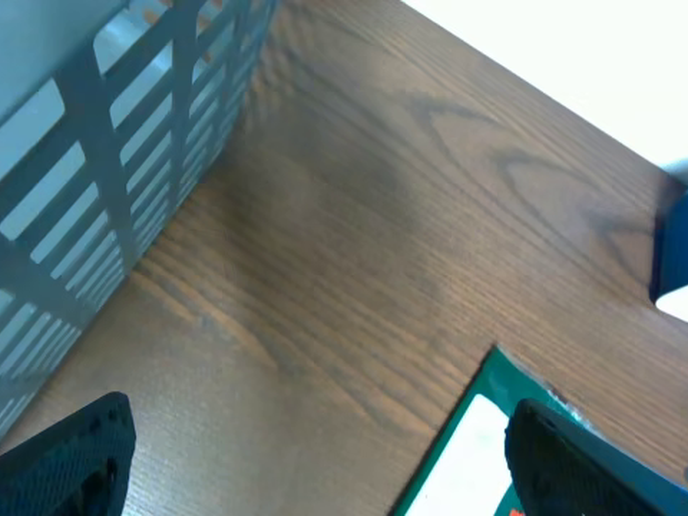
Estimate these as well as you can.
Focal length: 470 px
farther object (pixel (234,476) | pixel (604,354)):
Pixel (604,354).
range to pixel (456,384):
353mm.
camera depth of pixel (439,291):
371mm.
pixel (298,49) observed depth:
394mm.
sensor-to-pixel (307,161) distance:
367mm.
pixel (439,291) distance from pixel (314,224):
111mm.
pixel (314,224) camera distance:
354mm.
